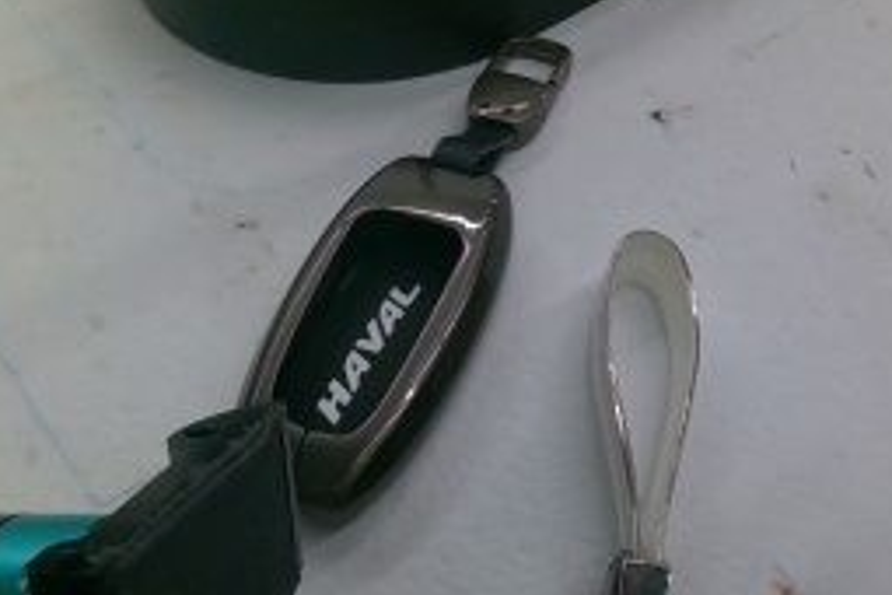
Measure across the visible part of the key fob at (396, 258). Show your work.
Actual size ≈ 3.9 cm
Opposite edges: (329, 225), (489, 305)
Size in pixels = sqrt((489 - 329)^2 + (305 - 225)^2) = 179 px
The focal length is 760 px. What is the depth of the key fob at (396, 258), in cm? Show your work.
Distance from the camera = focal length * actual size / size in pixels = 760 * 3.9 / 179 = 16.6 cm
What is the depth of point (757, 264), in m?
0.184
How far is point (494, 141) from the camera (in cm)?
18.8
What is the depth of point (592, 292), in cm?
17.9
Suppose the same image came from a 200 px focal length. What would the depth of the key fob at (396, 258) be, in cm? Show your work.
Distance from the camera = focal length * actual size / size in pixels = 200 * 3.9 / 179 = 4.4 cm
